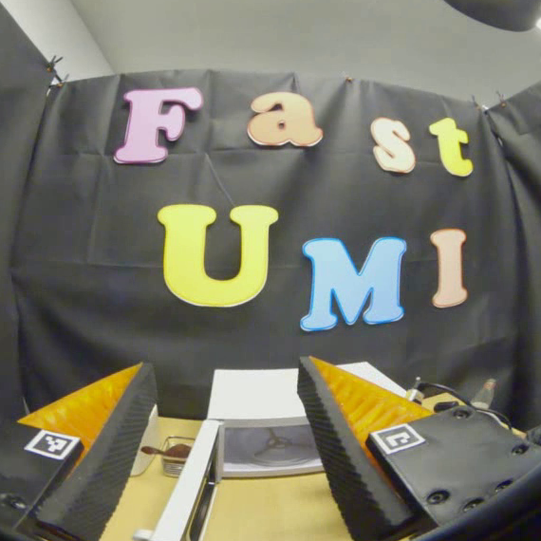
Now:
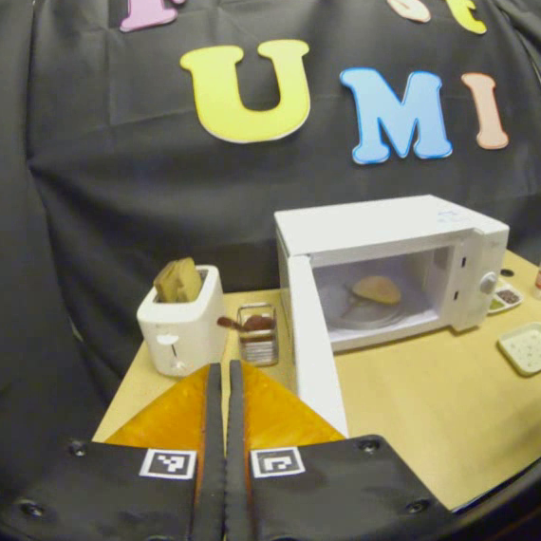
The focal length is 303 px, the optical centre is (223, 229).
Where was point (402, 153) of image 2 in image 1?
[351, 320]
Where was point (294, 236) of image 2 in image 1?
[214, 403]
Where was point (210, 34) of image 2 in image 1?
[192, 185]
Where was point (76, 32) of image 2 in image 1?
[74, 151]
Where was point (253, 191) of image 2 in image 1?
[203, 346]
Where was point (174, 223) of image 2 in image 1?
[125, 359]
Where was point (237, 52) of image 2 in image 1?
[211, 214]
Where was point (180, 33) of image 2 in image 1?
[166, 177]
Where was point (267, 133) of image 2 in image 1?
[222, 300]
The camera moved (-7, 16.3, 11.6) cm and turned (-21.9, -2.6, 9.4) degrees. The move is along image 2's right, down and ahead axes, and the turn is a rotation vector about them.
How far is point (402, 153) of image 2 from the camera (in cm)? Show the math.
Same point in image 1: (351, 320)
Lens distortion: too large to triangulate
Depth ≈ 76.3 cm
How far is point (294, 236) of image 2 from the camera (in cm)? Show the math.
Same point in image 1: (214, 403)
Lens distortion: too large to triangulate
Depth ≈ 53.6 cm
